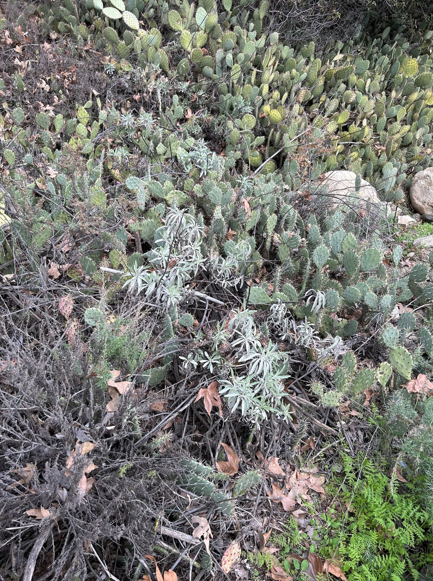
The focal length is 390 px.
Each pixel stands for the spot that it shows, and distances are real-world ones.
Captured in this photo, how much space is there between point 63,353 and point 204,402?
764mm

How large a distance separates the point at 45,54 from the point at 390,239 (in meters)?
4.16

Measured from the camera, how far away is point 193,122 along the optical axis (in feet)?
14.0

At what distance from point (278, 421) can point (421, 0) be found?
765 centimetres

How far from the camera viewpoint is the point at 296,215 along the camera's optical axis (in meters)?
3.14

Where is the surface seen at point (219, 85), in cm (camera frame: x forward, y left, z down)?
(470, -4, -247)

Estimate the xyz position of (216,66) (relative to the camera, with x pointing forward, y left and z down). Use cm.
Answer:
(478, 0, -275)

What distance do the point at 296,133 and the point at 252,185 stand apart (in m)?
1.54

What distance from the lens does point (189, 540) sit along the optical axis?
5.74 feet

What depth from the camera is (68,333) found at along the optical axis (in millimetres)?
2031

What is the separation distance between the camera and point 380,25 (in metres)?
6.77

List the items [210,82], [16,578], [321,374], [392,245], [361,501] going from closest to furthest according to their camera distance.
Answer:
[16,578] < [361,501] < [321,374] < [392,245] < [210,82]

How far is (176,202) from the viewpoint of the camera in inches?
116

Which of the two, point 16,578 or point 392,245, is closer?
point 16,578

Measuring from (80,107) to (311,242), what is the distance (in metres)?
2.72

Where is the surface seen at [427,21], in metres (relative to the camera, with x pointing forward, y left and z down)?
(6.83, -3.70, -4.72)

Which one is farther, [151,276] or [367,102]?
[367,102]

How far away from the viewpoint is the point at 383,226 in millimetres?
3994

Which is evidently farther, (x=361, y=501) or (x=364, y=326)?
(x=364, y=326)

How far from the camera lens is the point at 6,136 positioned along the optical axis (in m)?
3.62

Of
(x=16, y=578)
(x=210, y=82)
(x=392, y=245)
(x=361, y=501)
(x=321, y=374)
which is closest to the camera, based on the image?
(x=16, y=578)

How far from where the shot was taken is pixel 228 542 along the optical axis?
1.91 meters

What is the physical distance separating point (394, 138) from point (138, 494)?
5527 millimetres
